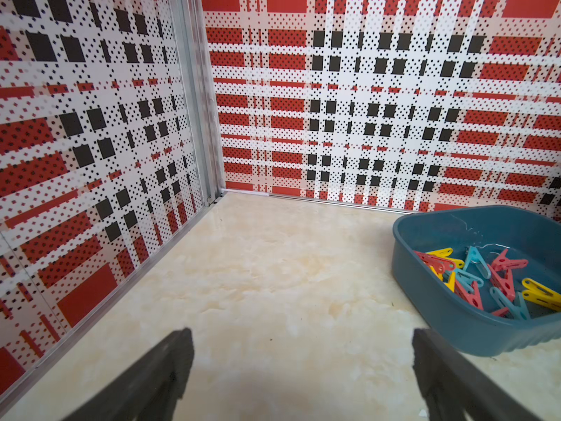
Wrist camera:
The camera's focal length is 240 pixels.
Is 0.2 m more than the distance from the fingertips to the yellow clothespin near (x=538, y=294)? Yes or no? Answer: no
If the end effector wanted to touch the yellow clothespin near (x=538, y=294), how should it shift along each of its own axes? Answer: right by 0.293 m / down by 0.131 m / forward by 0.150 m
